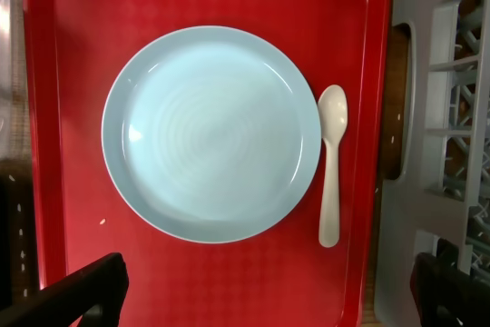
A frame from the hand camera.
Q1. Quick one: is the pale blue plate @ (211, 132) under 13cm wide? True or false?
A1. false

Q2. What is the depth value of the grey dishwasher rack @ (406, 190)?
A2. 27.6cm

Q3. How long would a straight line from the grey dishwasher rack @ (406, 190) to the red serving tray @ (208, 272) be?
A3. 20.5cm

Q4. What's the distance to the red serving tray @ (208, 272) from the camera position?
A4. 28.6cm

